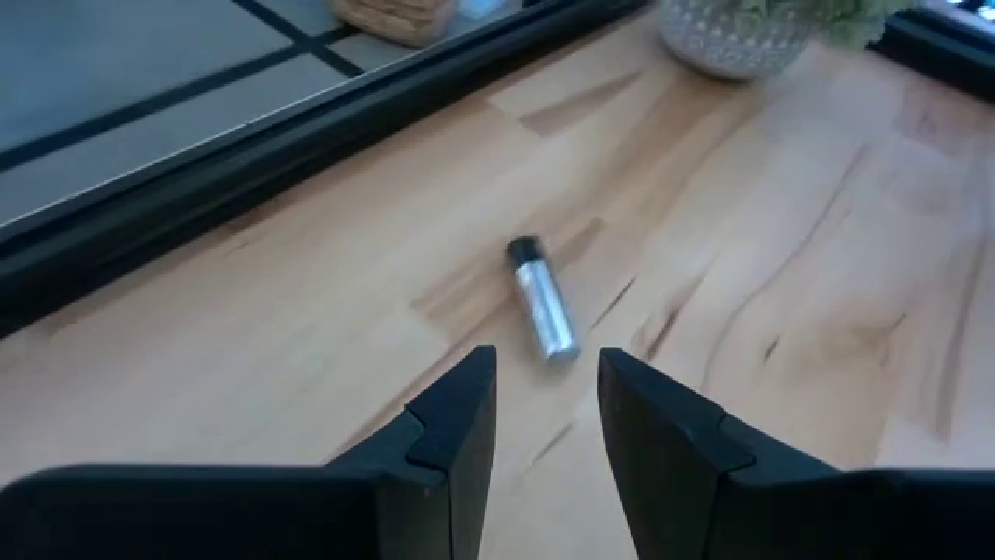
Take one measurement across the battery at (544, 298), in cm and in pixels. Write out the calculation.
Physical span ≈ 1.3 cm
Endpoints: (525, 305), (561, 293)
Span in the image = sqrt((561 - 525)^2 + (305 - 293)^2) = 38 px
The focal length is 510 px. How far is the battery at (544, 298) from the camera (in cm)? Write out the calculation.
Distance from the camera = focal length * physical span / span in the image = 510 * 1.3 / 38 = 17.4 cm
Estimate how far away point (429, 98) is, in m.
0.24
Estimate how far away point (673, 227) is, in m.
0.22
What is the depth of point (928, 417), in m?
0.18
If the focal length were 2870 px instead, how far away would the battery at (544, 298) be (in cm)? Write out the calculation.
Distance from the camera = focal length * physical span / span in the image = 2870 * 1.3 / 38 = 98.2 cm
